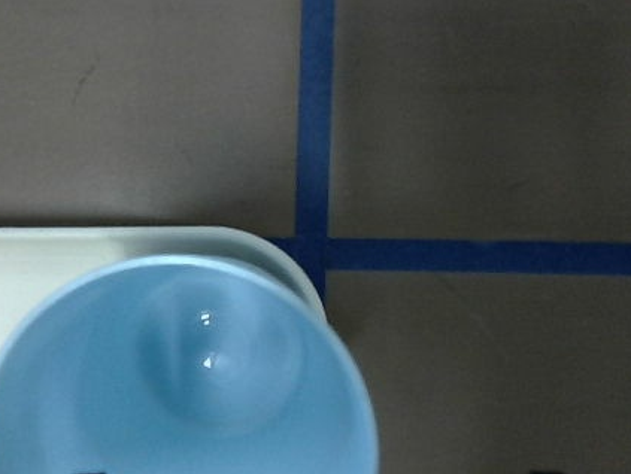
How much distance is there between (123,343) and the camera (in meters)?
0.200

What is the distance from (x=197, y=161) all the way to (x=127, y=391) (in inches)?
2.80

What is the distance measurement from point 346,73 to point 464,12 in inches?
1.52

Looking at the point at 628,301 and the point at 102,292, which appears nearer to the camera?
the point at 102,292

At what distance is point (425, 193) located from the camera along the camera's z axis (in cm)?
21.2

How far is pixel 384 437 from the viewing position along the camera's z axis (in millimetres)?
220

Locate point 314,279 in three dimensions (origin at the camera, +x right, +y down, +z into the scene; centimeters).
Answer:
(-0.1, 1.3, 21.4)

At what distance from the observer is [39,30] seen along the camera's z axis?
20.2 cm

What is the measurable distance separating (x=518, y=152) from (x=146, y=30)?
0.117 meters

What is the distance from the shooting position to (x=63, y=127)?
0.674ft

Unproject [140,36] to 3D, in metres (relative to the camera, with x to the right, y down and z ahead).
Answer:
(-0.052, -0.060, 0.204)

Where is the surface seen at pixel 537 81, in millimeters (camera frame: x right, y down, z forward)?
(66, -46, 210)

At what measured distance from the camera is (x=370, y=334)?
8.50 inches

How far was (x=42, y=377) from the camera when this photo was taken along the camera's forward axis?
160 mm

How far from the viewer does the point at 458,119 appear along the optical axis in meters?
0.211

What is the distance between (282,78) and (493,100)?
6.3 centimetres

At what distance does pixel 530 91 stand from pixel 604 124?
2.4 centimetres

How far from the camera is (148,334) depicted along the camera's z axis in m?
0.207

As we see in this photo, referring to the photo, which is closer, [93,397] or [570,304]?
[93,397]

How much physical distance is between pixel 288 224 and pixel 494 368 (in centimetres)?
7.8

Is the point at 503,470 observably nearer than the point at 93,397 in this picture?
No
